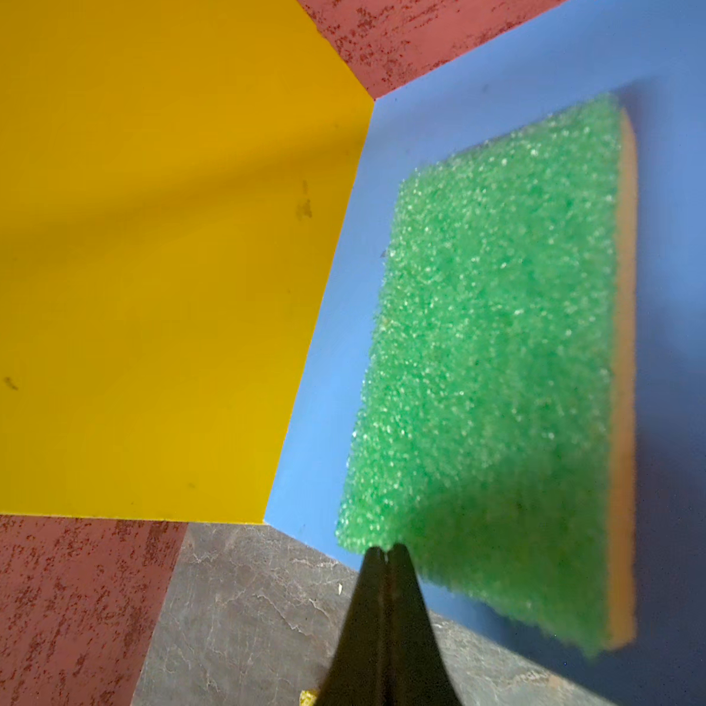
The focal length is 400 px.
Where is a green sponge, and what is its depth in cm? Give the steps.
Pixel: (494, 366)
Endpoints: (485, 603), (488, 140)
Size in the image = √((488 − 485)² + (603 − 140)²) = 463 px
Physical size ≈ 11.6 cm
Distance from the camera = focal length × physical size ÷ size in the image = 400 × 11.6 ÷ 463 = 10.0 cm
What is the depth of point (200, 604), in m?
0.385
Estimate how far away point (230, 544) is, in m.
0.387
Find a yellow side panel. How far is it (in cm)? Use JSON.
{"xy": [67, 275], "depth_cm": 11.1}
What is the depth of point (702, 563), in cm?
7.8
